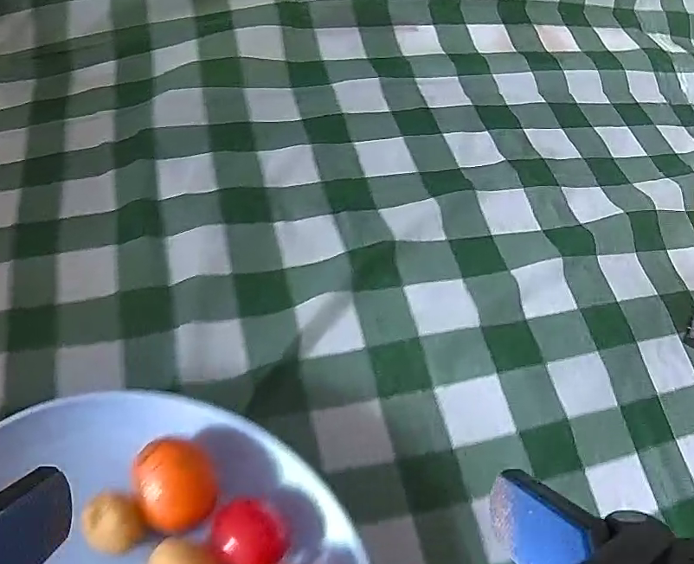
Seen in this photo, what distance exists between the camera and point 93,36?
41.1 cm

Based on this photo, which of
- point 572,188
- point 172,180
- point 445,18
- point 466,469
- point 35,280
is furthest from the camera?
point 445,18

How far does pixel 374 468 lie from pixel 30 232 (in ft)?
0.72

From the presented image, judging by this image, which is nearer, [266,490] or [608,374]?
[266,490]

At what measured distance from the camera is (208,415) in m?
0.25

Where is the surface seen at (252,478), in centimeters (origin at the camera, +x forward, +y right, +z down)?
(24.0, -3.6, 7.6)

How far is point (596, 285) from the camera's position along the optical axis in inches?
13.26

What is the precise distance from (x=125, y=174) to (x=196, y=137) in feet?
0.16

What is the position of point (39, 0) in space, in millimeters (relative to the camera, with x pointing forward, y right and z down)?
(392, -215, -207)

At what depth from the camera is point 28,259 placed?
31.0 cm

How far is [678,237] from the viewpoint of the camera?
0.37m

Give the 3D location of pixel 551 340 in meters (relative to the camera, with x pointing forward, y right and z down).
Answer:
(0.313, 0.103, 0.028)

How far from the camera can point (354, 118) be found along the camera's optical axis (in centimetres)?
39.8

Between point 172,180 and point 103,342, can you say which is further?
point 172,180

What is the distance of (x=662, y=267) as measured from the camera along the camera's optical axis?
13.85 inches

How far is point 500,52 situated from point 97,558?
16.77 inches

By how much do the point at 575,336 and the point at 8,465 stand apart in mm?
273

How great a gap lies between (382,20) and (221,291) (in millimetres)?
262

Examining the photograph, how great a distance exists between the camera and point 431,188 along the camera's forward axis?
1.209 feet

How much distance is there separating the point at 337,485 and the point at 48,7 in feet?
1.24

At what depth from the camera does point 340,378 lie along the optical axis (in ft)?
0.95

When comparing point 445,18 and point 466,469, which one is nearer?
point 466,469

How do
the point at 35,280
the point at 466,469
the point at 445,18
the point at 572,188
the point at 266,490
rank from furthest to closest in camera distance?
1. the point at 445,18
2. the point at 572,188
3. the point at 35,280
4. the point at 466,469
5. the point at 266,490
